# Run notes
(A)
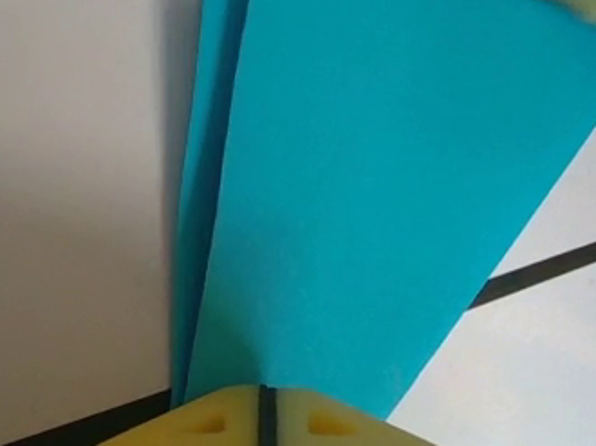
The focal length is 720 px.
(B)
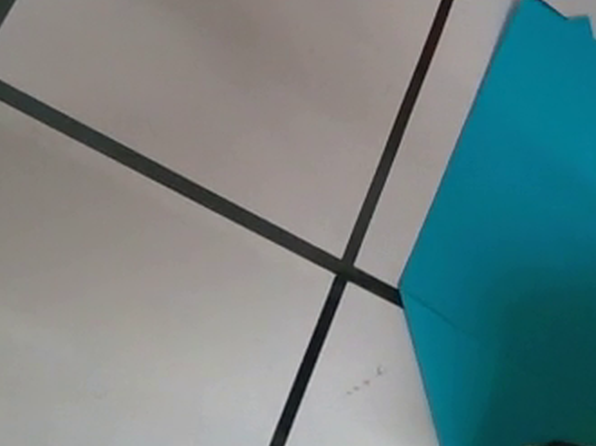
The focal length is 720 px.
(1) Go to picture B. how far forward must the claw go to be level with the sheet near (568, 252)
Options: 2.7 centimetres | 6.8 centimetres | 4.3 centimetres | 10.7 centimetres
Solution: 10.7 centimetres
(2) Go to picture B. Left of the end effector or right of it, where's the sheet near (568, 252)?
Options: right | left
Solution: right
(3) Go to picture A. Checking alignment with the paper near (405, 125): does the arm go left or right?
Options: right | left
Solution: right
